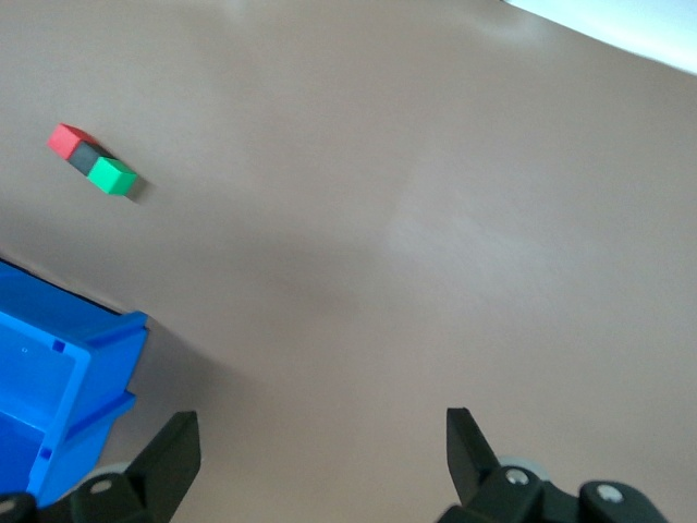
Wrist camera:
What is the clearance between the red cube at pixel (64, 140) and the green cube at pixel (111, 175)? 3.2 cm
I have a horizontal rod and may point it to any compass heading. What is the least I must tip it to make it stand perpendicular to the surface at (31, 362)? 90°
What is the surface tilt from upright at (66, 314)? 4°
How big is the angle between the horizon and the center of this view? 83°
